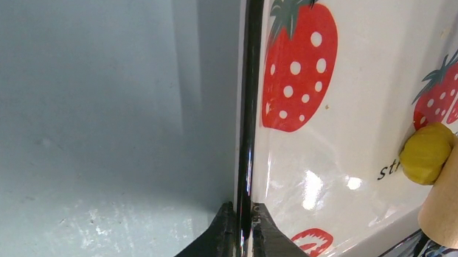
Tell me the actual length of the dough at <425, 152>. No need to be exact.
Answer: 4 centimetres
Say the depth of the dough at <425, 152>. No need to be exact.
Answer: 20 centimetres
